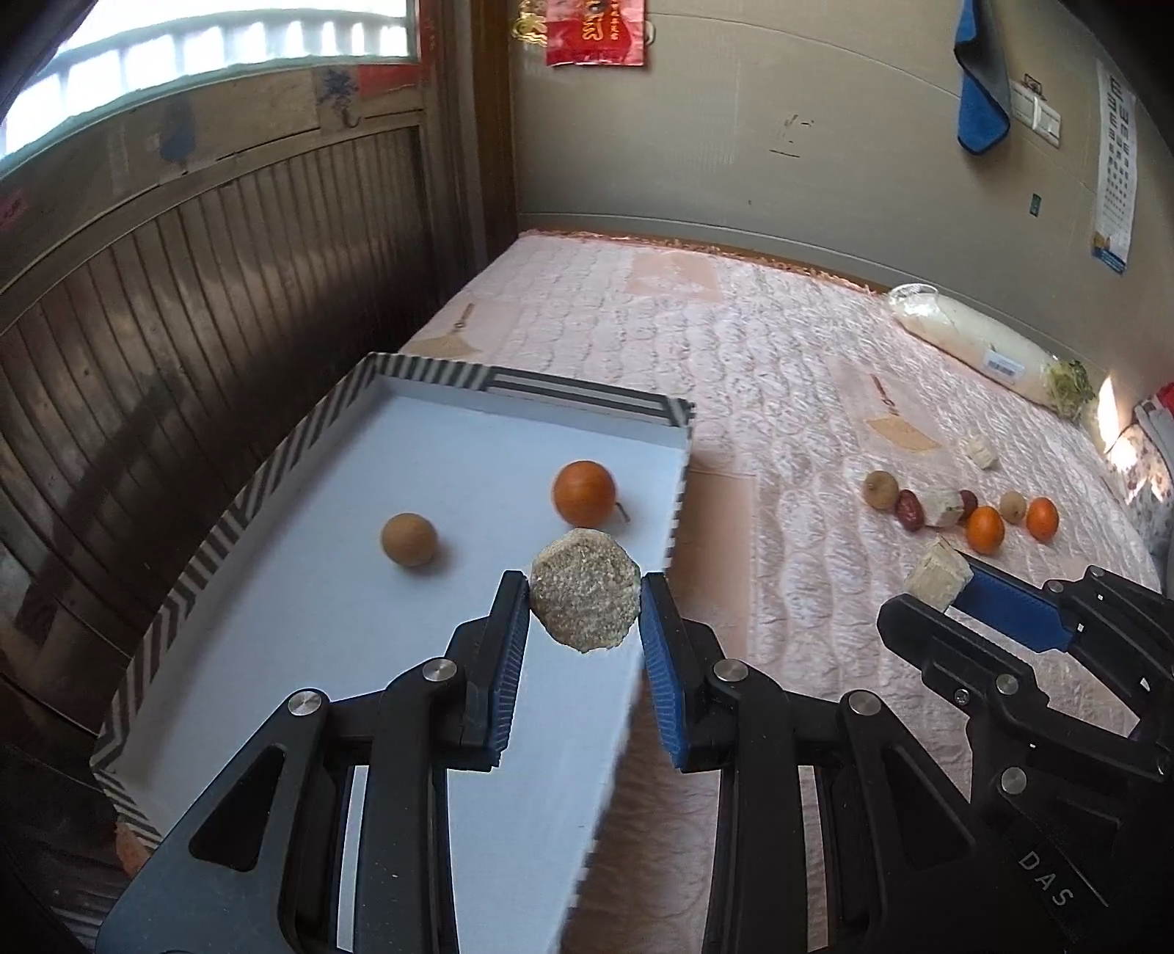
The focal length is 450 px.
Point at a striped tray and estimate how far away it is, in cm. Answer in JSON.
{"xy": [243, 507], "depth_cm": 19.9}
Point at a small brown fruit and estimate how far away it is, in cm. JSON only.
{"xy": [409, 540], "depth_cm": 19.9}
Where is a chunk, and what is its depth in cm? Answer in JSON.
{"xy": [938, 573], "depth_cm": 9.9}
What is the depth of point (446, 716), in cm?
7.2
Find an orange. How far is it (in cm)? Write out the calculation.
Location: (584, 492)
Endpoints: (551, 494), (617, 494)
Span in the image = 617 − 551 = 66 px
Actual span ≈ 3.2 cm
Distance = focal length × actual span ÷ span in the image = 450 × 3.2 ÷ 66 = 21.8 cm
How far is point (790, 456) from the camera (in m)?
0.27
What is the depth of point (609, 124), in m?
0.58
